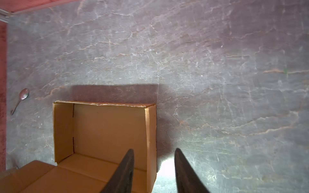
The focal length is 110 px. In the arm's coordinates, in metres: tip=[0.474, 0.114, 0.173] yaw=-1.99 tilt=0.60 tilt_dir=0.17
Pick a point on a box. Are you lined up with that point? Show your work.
Box: pixel (107, 130)
Spot straight below the gripper: (176, 119)
Gap right in the image ≈ -0.189 m
Gap up in the image ≈ -0.039 m
Image right, in the arm's axes = (cos(yaw), sin(yaw)) = (cos(-1.99), sin(-1.99)) = (-0.407, -0.913)
Image up, in the arm's axes = (-sin(yaw), cos(yaw)) = (0.913, -0.407)
Move = gap right × image right + gap up × image up = -0.189 × (-0.407, -0.913) + (-0.039) × (0.913, -0.407) = (0.041, 0.188) m
Target = tip + move = (0.474, 0.114) + (0.041, 0.188) = (0.515, 0.302) m
Length of the move = √(0.041² + 0.188²) = 0.192 m
Lined up (within 0.02 m)? 0.192 ≥ 0.02, so no
